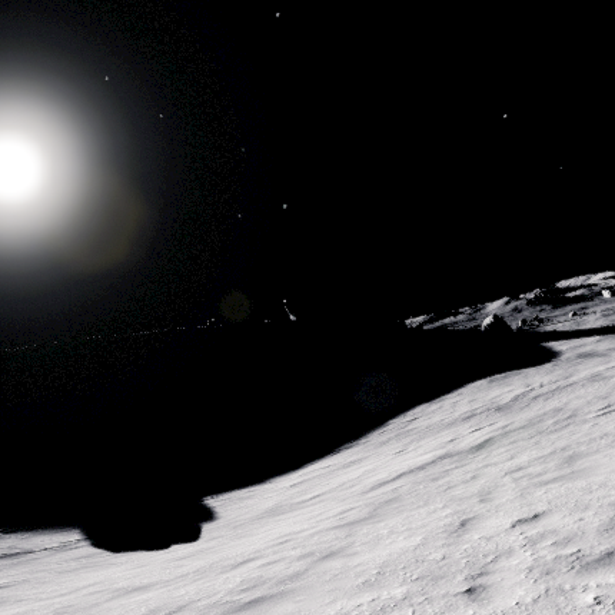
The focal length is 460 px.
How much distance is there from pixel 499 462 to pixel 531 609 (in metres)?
8.57

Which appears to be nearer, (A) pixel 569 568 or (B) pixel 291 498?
(A) pixel 569 568

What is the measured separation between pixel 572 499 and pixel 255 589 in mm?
4710

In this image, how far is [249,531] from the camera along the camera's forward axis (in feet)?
40.8

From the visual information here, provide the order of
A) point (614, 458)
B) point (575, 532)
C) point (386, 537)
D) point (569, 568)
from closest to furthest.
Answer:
point (569, 568) → point (575, 532) → point (386, 537) → point (614, 458)

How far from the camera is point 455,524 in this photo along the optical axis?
6943 mm

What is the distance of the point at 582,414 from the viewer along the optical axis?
47.4ft

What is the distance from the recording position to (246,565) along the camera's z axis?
25.5 feet

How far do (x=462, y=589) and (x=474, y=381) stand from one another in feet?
123

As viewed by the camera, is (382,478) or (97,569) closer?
(97,569)

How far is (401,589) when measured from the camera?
480cm

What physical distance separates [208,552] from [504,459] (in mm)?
7875

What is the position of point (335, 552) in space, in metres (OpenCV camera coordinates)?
(0.44, 3.97, 7.00)

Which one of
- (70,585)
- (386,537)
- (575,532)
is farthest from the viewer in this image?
(70,585)

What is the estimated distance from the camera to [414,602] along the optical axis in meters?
4.38

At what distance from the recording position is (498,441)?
14.8m

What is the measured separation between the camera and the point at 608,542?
458cm

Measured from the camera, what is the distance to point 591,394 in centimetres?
1784

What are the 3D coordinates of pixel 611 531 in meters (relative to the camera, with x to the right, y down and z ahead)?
(3.29, 2.47, 4.86)

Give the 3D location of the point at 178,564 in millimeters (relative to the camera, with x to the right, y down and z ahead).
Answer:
(-2977, 5957, 9935)

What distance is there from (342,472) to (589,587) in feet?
53.6

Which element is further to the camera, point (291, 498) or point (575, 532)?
point (291, 498)

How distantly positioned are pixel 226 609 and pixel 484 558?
3264 mm
